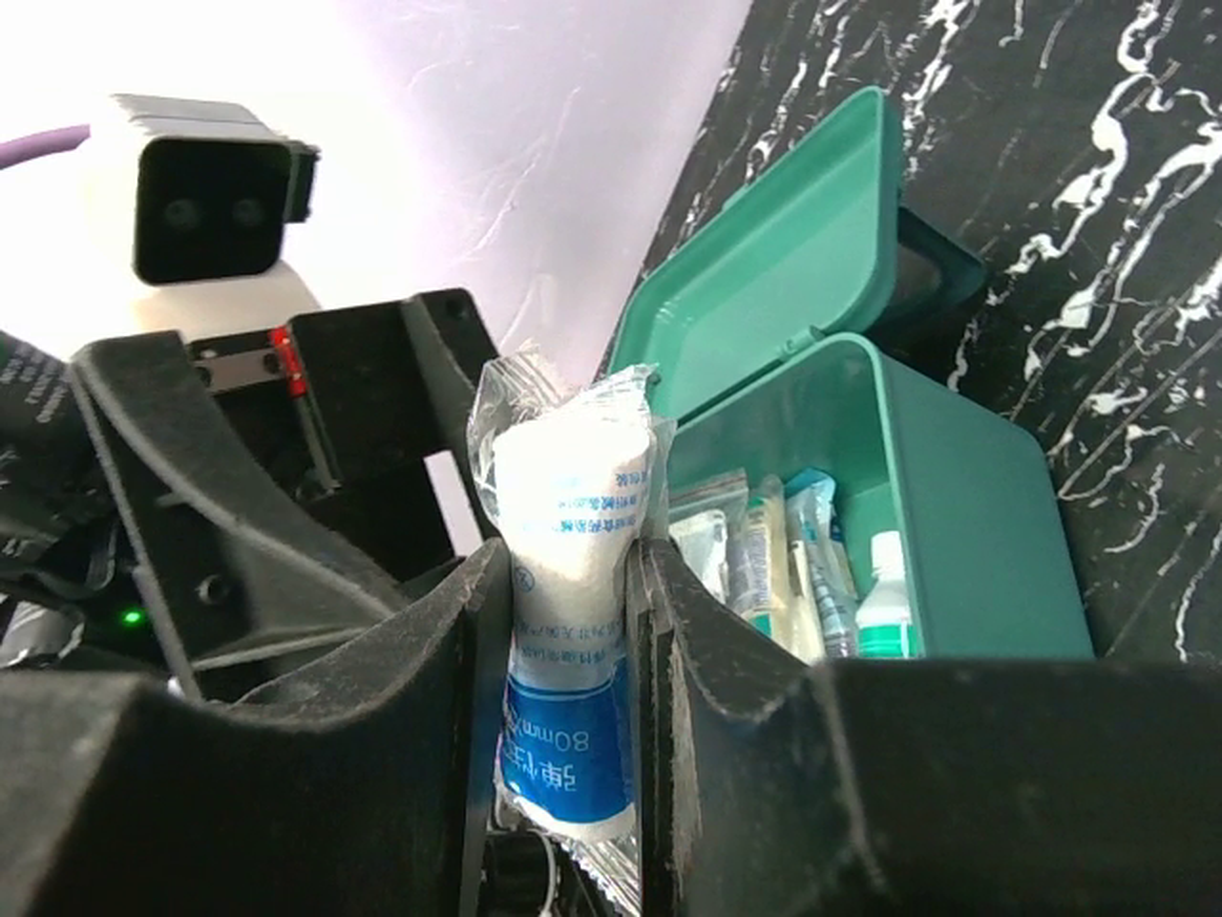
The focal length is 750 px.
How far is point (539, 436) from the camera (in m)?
0.132
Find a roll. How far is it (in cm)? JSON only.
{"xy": [568, 593], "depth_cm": 13.4}
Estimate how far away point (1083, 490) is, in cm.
31.7
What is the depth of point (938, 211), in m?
0.421
